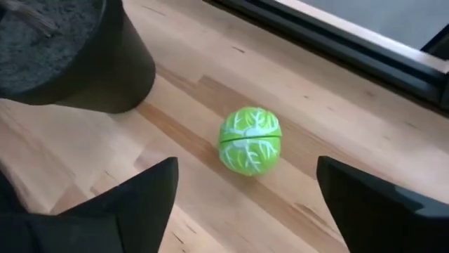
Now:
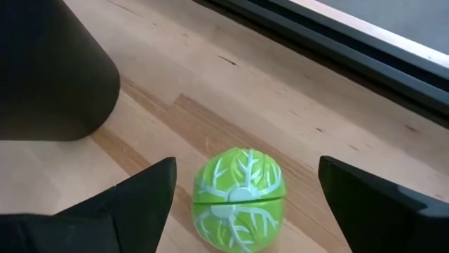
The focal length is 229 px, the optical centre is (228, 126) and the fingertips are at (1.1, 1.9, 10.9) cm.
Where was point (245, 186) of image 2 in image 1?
[254, 127]
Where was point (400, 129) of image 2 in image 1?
[362, 94]
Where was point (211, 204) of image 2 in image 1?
[233, 139]
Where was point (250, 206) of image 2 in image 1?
[258, 139]
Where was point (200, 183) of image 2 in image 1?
[225, 128]
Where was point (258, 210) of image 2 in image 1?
[263, 142]
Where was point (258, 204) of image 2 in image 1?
[263, 138]
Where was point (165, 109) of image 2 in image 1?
[191, 86]
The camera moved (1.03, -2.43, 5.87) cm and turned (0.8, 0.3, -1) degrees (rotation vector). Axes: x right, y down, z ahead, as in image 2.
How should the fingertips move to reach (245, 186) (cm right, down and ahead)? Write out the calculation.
Match in image 1: (254, 127)
Lens distortion: small
Without the rotation = (254, 127) rotated by (-0.8, -0.3, 1) degrees = (253, 131)
Shift in y = 131 - 186 = -55 px
Pixels from centre = 131 - 126 = 5 px
Depth = (focal length * move down - pixels from centre * move ahead) / shift = (229 * (-2.43) - 5 * 5.87) / (-55) = (-556.47 - 29.35) / (-55) = -585.82 / (-55) = 10.7 cm
Right of the camera = (x - centre x) * depth / focal length = (245 - 228) * 10.7 / 229 = 0.8 cm
Down from the camera = (y - centre y) * depth / focal length = (186 - 126) * 10.7 / 229 = 2.8 cm
From the fingertips = (right, down, depth) - fingertips = (0.8, 2.8, 10.7) - (1.1, 1.9, 10.9) = (-0.3, 0.9, -0.2) cm
Would the fingertips close on that exact spot? yes
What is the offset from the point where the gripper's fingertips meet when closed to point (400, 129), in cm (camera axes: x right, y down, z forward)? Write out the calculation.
Match in image 1: (362, 94)
Lens distortion: small
Without the rotation = (362, 94) rotated by (-0.8, -0.3, 1) degrees = (361, 100)
Shift in x = 361 - 400 = -39 px
Pixels from centre = 361 - 228 = 133 px
Depth = (focal length * move right - pixels from centre * move ahead) / shift = (229 * 1.03 - 133 * 5.87) / (-39) = (235.87 - 780.71) / (-39) = -544.84 / (-39) = 14.0 cm
Right of the camera ~ 10.7 cm
Down from the camera ~ 0.2 cm
From the fingertips = (right, down, depth) - fingertips = (10.7, 0.2, 14.0) - (1.1, 1.9, 10.9) = (9.6, -1.7, 3.1) cm
Would the fingertips close on that exact spot? no
